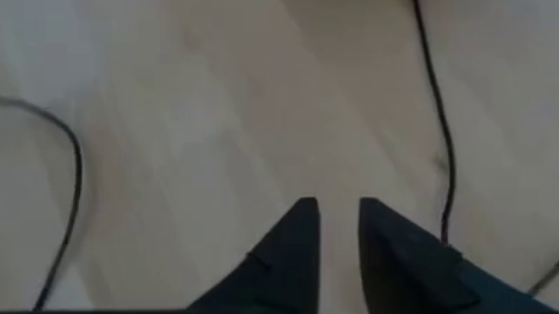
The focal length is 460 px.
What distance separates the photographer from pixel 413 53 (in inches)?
7.47

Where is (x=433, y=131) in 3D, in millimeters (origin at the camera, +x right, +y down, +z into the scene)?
(61, -10, 178)

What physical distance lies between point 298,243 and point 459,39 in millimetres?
146

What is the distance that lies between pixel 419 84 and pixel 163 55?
11.5 centimetres

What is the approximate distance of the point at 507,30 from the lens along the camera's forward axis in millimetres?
186

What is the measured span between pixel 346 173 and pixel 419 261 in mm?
108

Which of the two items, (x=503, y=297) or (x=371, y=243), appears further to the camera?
(x=371, y=243)

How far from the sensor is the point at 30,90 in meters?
0.217

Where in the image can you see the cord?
(436, 96)

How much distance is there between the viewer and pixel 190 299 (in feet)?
0.572

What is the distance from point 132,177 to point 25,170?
51 mm

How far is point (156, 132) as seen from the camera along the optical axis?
0.199 meters

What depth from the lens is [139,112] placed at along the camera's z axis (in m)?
0.203

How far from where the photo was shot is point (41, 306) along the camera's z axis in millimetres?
183

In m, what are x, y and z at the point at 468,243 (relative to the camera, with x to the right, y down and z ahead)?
(0.068, 0.031, 0.163)

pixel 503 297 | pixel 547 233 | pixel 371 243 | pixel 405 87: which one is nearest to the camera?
pixel 503 297

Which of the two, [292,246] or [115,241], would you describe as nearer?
[292,246]

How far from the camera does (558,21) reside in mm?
183
